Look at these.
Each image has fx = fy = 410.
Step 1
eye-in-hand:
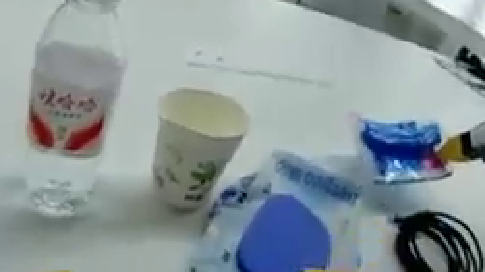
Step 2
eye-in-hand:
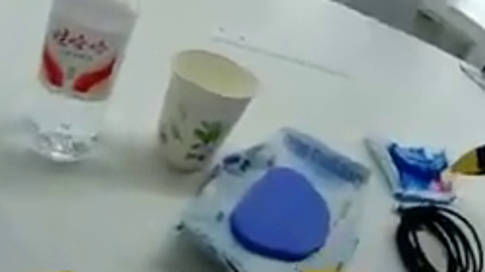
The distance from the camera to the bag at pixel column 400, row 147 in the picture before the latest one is 418 millimetres.
